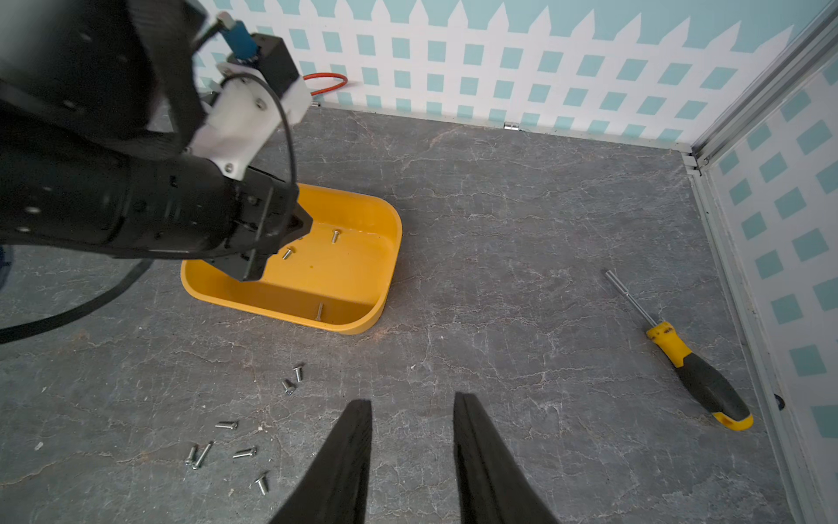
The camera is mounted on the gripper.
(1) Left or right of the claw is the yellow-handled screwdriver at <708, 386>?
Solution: right
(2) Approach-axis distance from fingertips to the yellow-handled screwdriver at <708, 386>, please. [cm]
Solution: Approx. 16 cm.
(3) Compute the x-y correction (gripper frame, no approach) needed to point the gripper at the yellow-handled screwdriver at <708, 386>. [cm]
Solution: 31 cm right; 17 cm down.
